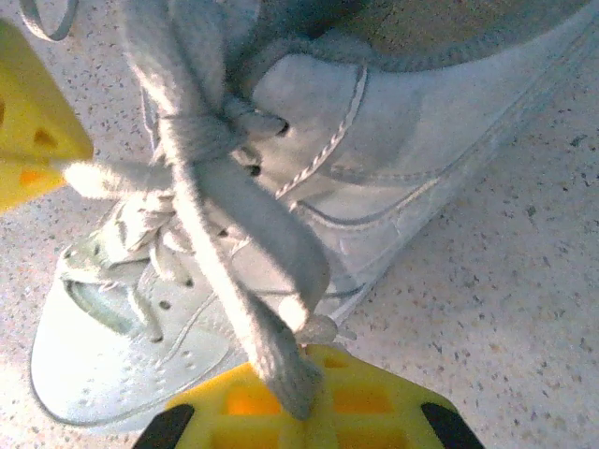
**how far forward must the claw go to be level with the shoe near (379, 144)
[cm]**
0.8 cm

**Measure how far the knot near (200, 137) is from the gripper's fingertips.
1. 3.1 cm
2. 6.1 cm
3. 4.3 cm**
2

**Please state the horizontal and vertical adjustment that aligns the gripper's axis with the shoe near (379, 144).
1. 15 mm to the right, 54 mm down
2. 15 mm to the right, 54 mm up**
2

